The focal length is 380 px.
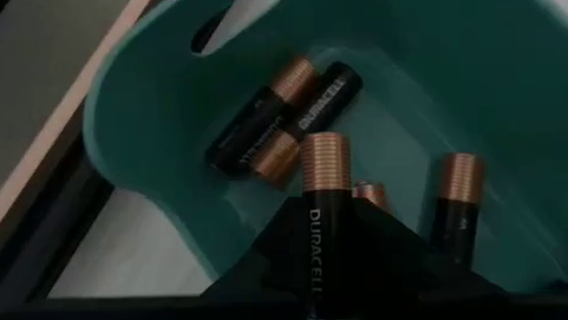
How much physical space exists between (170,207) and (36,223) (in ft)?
0.189

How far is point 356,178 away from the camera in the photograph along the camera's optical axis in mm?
137

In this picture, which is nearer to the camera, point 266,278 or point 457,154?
point 266,278

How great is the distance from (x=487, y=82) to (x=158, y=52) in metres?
0.097

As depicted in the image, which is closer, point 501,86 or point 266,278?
point 266,278

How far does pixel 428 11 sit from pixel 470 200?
0.063 meters

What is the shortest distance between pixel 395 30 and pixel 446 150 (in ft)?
0.155

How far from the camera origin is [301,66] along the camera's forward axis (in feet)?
0.439

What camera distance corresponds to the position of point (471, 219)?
12.4 centimetres

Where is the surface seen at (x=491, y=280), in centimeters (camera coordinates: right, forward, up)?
(7.1, 13.0, -4.1)

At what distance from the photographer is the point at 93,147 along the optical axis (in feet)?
0.300

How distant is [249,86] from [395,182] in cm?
6.2

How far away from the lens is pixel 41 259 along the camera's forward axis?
0.431 feet

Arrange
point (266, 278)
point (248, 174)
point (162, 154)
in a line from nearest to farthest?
point (266, 278) → point (162, 154) → point (248, 174)

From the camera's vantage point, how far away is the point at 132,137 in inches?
4.09

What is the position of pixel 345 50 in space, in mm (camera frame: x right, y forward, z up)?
(23, 143, 42)

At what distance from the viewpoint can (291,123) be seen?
13.2cm

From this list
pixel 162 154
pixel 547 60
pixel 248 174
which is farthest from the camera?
pixel 248 174

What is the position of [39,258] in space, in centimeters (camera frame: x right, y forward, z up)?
(-8.3, 13.1, -3.3)

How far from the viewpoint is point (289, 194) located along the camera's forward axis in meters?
0.139

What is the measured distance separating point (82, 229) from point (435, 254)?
12.3 cm

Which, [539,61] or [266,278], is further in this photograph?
[539,61]

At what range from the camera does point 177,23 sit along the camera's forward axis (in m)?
0.094
